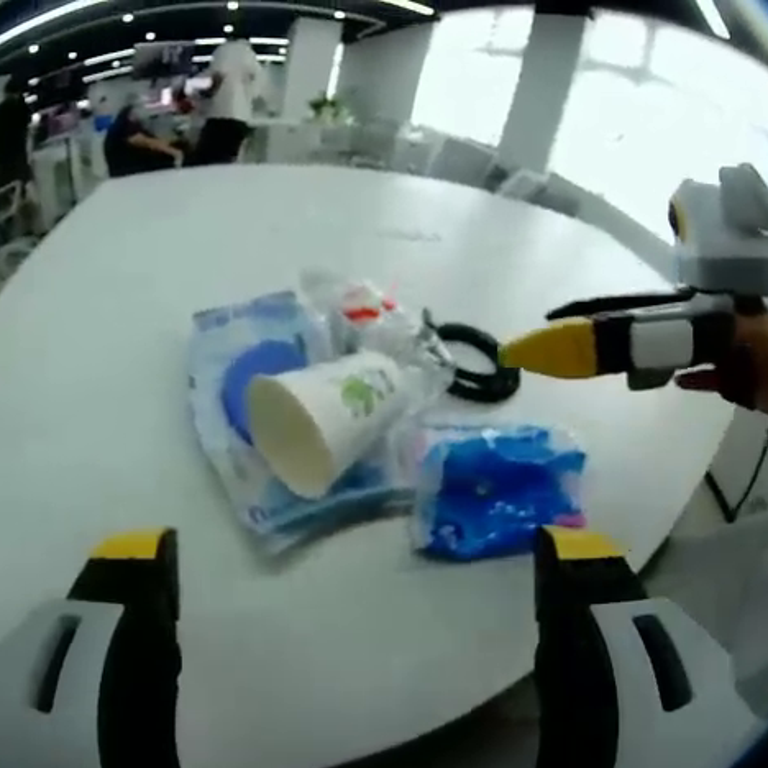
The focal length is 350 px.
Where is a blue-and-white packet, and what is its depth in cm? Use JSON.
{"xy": [225, 379], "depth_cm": 24.7}
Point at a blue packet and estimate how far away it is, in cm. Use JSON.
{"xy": [498, 484], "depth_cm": 21.5}
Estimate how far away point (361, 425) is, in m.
0.18
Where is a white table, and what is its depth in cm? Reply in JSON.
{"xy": [127, 281], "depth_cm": 33.8}
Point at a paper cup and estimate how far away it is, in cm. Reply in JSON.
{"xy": [324, 420], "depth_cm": 16.0}
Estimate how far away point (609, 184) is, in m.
1.66
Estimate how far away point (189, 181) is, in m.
0.67
